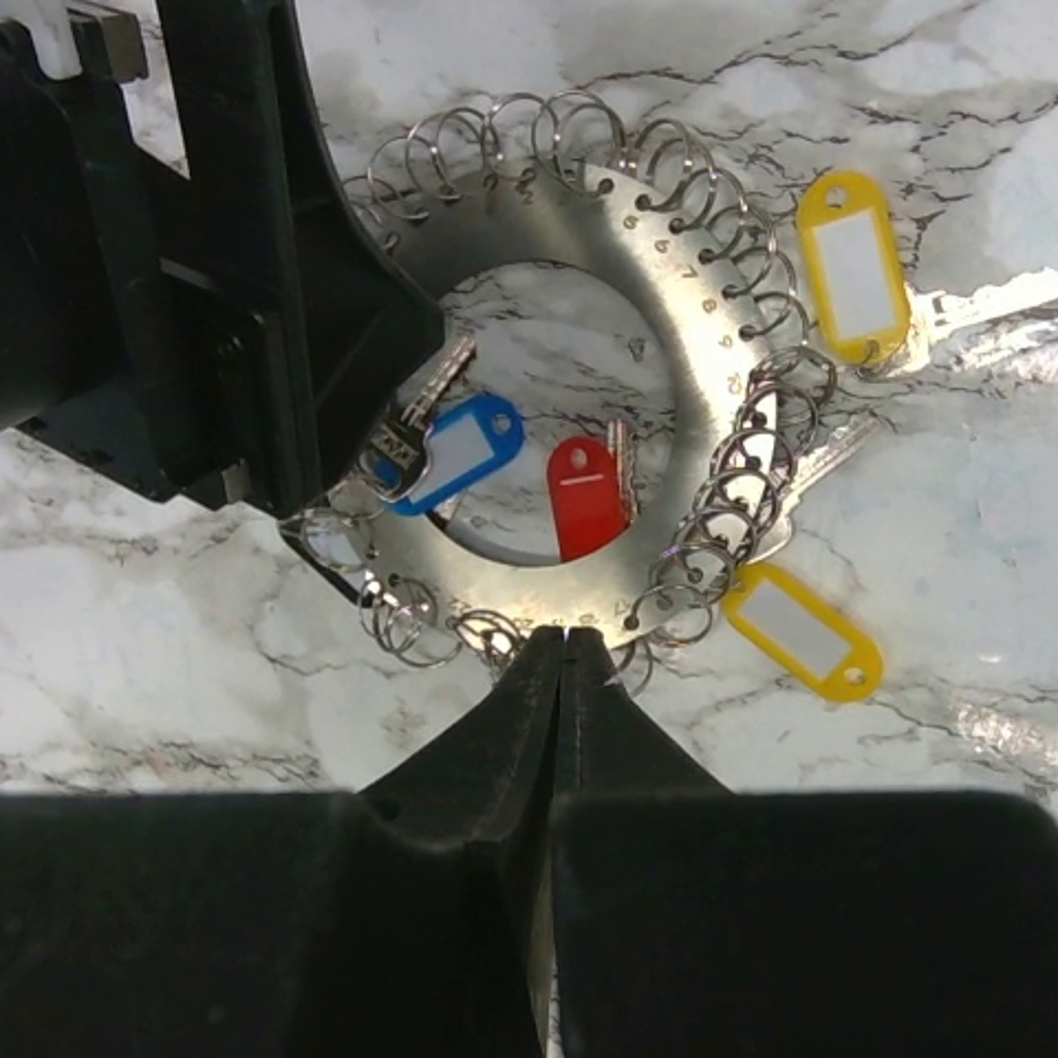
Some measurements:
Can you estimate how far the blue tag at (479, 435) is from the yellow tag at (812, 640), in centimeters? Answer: 11.1 cm
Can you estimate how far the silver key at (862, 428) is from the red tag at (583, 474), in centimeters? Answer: 7.7 cm
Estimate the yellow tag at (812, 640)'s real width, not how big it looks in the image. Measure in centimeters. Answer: 2.2 cm
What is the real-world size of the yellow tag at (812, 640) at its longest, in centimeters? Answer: 4.6 cm
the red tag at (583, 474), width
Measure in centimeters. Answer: 2.0 cm
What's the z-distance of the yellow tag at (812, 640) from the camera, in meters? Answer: 0.237 m
